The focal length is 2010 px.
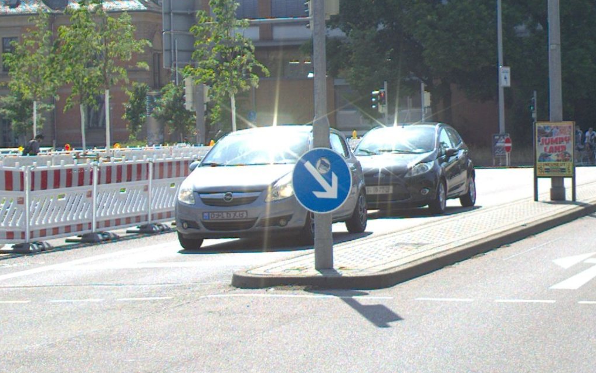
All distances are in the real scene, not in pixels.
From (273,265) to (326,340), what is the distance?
708 centimetres

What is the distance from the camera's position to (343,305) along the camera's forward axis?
16.3m

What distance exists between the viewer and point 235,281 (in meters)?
19.2

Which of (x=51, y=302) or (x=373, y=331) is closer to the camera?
(x=373, y=331)

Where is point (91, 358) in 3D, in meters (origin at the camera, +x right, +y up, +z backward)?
(-1.32, -1.10, -12.96)

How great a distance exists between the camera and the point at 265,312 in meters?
15.9

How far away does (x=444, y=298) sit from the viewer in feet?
55.5

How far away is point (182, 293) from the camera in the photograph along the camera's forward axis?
17.8m

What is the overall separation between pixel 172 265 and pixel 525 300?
608 cm

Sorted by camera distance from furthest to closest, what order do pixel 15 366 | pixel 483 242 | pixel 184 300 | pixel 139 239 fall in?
pixel 139 239, pixel 483 242, pixel 184 300, pixel 15 366

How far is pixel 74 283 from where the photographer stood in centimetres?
1996

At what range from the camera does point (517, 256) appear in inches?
853

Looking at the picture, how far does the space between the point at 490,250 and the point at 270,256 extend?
249 cm

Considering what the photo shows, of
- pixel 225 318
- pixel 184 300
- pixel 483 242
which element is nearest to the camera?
pixel 225 318

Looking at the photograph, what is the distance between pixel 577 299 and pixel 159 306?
11.4 ft

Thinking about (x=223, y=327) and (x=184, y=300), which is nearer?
(x=223, y=327)

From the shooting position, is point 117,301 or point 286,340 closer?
point 286,340

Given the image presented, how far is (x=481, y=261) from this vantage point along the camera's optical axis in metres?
21.1

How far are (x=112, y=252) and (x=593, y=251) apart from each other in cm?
591

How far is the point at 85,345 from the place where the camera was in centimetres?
1369

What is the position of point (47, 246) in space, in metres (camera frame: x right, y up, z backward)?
(-3.16, -0.75, -25.41)

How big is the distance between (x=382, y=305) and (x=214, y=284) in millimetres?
3238

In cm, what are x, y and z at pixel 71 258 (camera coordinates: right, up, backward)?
(-266, -84, -2370)
